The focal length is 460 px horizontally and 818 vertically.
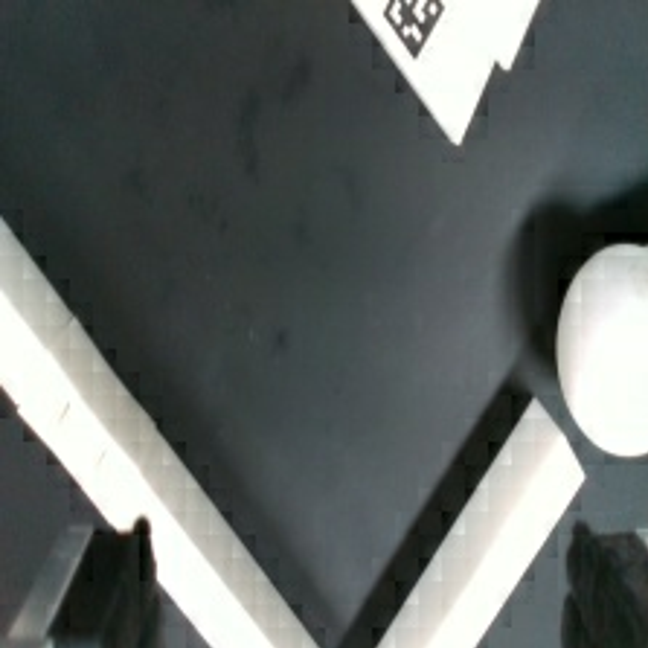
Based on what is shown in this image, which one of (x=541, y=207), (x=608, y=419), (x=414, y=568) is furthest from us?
(x=414, y=568)

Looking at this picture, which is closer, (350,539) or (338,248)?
(338,248)

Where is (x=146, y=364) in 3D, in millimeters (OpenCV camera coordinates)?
(-92, 12, 241)

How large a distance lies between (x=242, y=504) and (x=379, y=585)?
8.8cm

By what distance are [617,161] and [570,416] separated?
8.5cm

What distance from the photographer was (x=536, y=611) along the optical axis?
11.64 inches

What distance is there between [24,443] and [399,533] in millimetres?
207

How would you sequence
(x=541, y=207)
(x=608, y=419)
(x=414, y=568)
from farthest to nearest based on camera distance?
(x=414, y=568)
(x=541, y=207)
(x=608, y=419)

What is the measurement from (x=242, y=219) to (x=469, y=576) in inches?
6.41

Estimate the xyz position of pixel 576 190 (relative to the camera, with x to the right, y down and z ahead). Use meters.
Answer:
(0.137, -0.041, 0.248)

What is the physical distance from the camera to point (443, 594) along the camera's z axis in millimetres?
260

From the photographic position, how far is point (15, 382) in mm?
205

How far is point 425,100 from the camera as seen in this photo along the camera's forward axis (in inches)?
9.06

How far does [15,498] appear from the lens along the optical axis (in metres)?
0.247

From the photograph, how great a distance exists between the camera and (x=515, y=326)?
25.9 cm

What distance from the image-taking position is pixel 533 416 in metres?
0.261

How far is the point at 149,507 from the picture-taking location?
0.223 m

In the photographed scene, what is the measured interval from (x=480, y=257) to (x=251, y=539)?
157mm

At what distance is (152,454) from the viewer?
23.5cm

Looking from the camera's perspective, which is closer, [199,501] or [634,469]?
[199,501]

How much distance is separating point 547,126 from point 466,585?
0.145 metres

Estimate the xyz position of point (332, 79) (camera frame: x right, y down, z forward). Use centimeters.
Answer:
(0.4, -6.8, 22.6)

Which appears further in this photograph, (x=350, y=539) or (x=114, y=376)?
(x=350, y=539)
